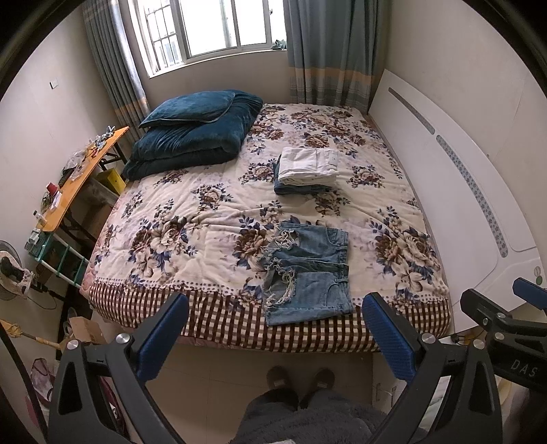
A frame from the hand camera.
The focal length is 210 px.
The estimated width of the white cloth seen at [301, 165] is 27.3 centimeters.
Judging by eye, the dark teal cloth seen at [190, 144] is 113.3 centimeters from the camera.
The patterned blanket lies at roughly 93.7 centimeters from the camera.
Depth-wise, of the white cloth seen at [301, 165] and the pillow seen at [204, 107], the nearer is the white cloth.
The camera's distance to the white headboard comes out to 81.5 centimeters.
